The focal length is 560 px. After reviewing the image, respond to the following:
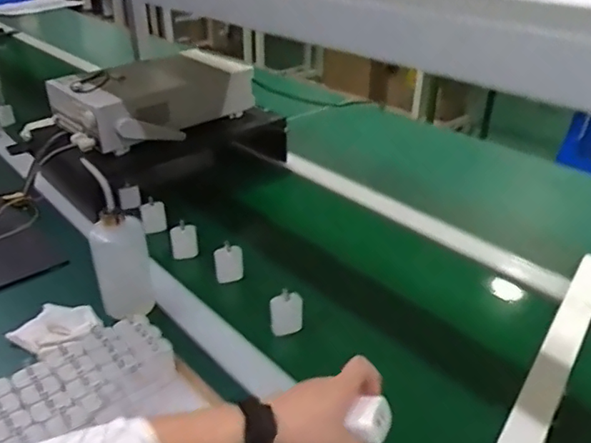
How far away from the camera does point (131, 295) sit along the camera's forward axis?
84.5cm

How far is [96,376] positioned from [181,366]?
11.6 cm

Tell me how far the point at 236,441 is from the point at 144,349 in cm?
22.3

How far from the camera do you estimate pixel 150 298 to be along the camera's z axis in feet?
2.782

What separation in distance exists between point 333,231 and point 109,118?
1.498 ft

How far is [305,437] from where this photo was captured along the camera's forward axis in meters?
0.480

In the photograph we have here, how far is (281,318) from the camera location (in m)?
0.769

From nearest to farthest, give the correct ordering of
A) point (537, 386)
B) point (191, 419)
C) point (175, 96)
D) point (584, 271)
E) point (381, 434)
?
point (191, 419) < point (381, 434) < point (537, 386) < point (584, 271) < point (175, 96)

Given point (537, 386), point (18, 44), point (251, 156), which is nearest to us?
point (537, 386)

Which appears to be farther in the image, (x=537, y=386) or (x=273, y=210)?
(x=273, y=210)

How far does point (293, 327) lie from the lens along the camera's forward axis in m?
0.774

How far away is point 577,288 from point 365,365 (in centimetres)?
44.6

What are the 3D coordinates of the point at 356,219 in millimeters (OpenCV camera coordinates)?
(115, -3, 1064)

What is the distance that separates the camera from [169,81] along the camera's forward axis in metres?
1.053

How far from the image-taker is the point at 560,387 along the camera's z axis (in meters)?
0.665

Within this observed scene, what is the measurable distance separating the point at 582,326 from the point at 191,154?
715 millimetres

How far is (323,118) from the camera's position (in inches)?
56.50

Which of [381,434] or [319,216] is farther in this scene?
[319,216]

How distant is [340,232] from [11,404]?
646 mm

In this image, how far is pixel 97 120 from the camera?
3.198 feet

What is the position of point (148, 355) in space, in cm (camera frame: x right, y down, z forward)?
(-16.9, 15.4, 64.1)

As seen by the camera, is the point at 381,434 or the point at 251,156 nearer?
the point at 381,434

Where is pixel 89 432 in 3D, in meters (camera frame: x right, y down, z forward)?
(-0.160, 0.164, 0.432)
